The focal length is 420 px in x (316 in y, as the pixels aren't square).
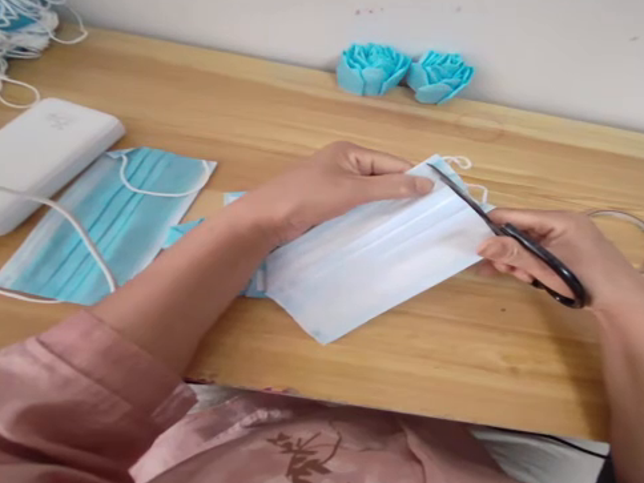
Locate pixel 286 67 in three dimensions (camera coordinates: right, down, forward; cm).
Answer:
(-3.5, -23.5, 42.0)

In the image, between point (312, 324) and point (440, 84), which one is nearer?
point (312, 324)

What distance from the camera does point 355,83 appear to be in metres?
0.400

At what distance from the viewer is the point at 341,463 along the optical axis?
0.226 metres

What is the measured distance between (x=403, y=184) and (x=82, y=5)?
40.2cm

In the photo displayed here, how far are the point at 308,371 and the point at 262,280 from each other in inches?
3.53

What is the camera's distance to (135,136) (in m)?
0.383

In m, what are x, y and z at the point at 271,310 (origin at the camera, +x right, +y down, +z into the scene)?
(-0.035, 0.066, 0.317)

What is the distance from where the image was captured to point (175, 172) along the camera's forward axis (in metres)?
0.365

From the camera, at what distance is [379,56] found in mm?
383

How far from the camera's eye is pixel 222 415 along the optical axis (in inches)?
17.83

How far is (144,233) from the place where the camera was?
0.342m

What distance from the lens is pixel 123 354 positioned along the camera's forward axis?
24.6 cm

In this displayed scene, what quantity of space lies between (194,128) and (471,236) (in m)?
0.274

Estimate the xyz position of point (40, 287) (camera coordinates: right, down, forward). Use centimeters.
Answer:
(-19.5, 4.1, 32.5)

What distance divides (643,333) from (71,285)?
0.384m

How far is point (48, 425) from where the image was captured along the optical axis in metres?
0.232

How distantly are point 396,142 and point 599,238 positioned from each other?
0.709ft

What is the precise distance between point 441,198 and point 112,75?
1.166 feet
